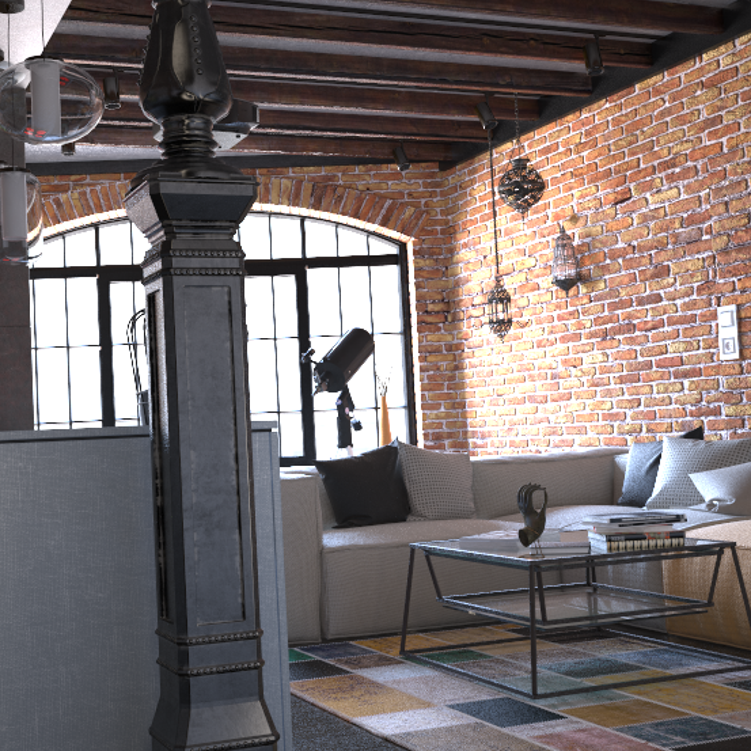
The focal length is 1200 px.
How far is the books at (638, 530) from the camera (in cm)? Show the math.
Edges: (592, 529), (673, 530)
True size ≈ 26.4 cm
Size in the image = √((673 − 592)² + (530 − 529)²) = 81 px
Distance = focal length × true size / size in the image = 1200 × 26.4 / 81 = 391.1 cm
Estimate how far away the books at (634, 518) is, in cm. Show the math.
Edges: (583, 522), (684, 516)
True size ≈ 32.8 cm
Size in the image = √((684 − 583)² + (522 − 516)²) = 101 px
Distance = focal length × true size / size in the image = 1200 × 32.8 / 101 = 389.7 cm
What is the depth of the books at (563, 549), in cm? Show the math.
Edges: (528, 549), (590, 548)
True size ≈ 19.3 cm
Size in the image = √((590 − 528)² + (549 − 548)²) = 62 px
Distance = focal length × true size / size in the image = 1200 × 19.3 / 62 = 373.5 cm
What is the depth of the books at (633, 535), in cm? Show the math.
Edges: (592, 533), (684, 538)
True size ≈ 29.5 cm
Size in the image = √((684 − 592)² + (538 − 533)²) = 92 px
Distance = focal length × true size / size in the image = 1200 × 29.5 / 92 = 384.8 cm
